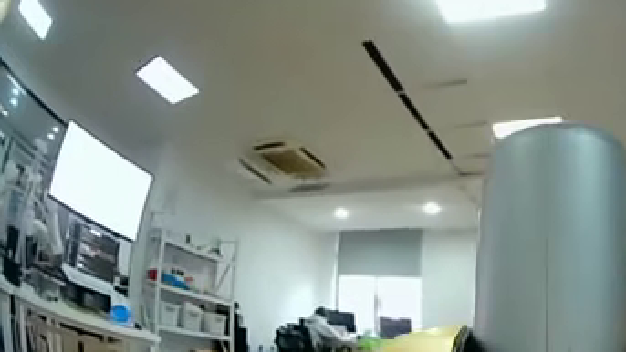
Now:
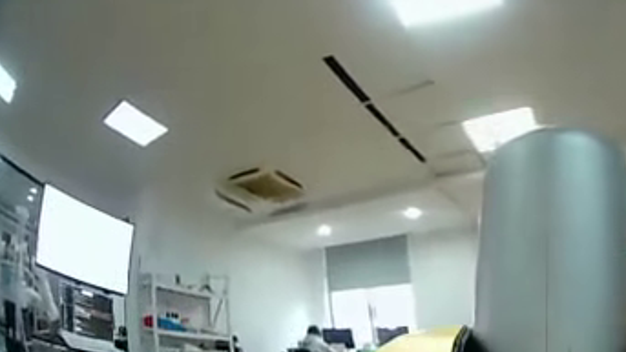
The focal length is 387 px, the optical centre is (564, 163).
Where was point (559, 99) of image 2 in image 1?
[588, 111]
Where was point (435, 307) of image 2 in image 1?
[441, 304]
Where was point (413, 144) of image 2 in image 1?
[441, 140]
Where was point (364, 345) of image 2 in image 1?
[365, 331]
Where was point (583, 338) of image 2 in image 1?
moved
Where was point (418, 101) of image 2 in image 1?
[451, 97]
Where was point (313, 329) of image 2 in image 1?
[318, 310]
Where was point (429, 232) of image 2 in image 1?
[446, 230]
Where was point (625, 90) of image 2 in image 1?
out of view
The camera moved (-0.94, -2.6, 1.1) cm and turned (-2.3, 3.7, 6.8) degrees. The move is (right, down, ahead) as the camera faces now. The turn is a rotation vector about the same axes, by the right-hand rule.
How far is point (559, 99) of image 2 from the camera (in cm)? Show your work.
Match in image 1: (588, 111)
Lens distortion: small
Corrected for the turn = (588, 111) rotated by (2.3, -3.7, -6.8) degrees = (556, 94)
Shift in y = 94 - 99 = -5 px, too small to triangulate
Depth by eye ≈ 322.0 cm
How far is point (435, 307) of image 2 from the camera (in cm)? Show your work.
Match in image 1: (441, 304)
Lens distortion: too large to triangulate
Depth by eye ≈ 466.3 cm
